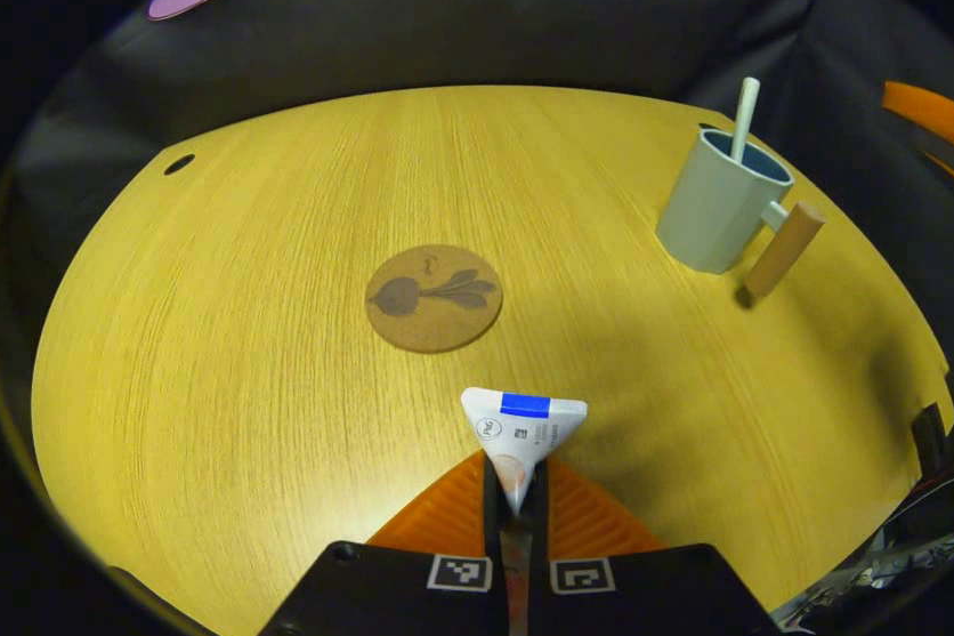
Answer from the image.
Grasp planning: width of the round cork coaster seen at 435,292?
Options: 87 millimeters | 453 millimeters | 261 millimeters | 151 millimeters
87 millimeters
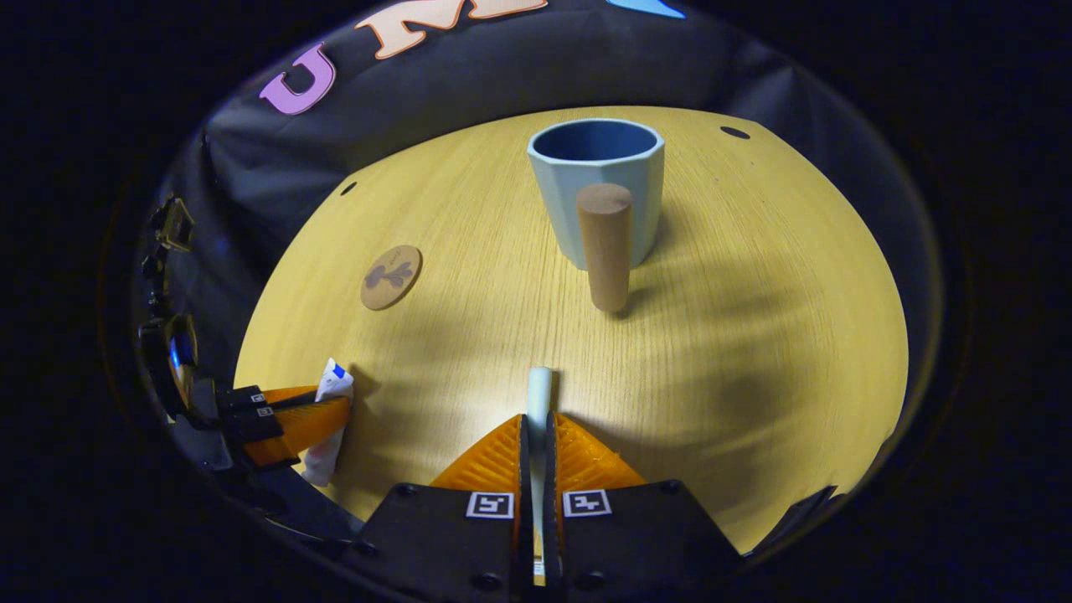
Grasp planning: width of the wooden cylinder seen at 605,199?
20 millimeters.
